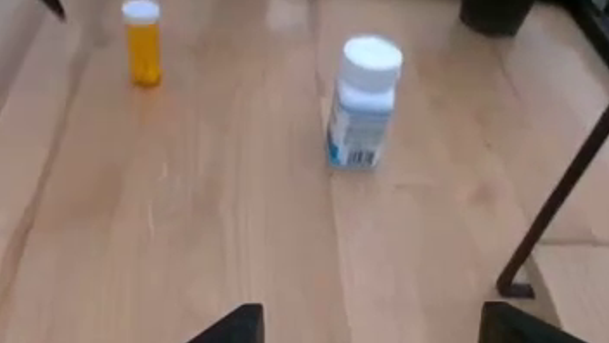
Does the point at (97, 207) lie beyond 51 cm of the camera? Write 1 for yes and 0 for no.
0
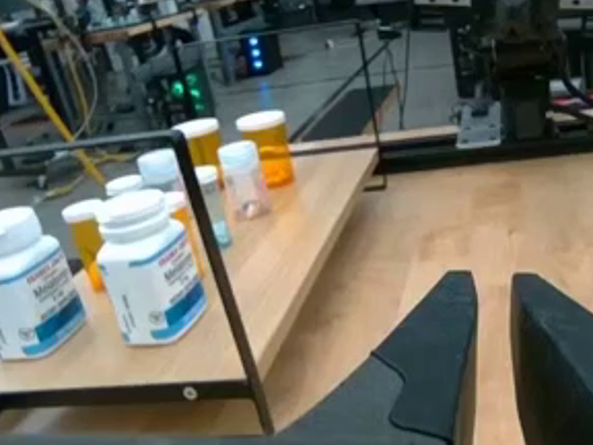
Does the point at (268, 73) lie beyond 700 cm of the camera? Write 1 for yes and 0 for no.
0
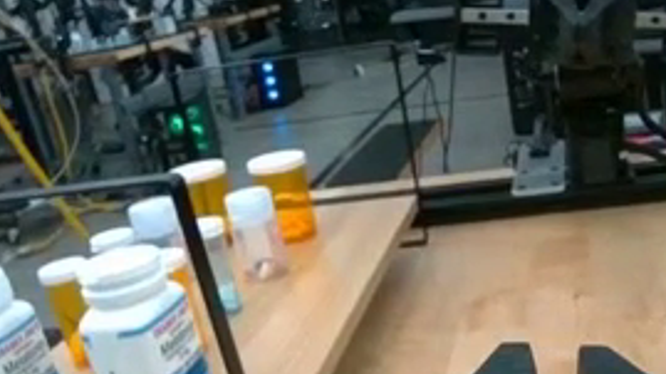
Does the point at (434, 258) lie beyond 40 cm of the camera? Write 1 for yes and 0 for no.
1
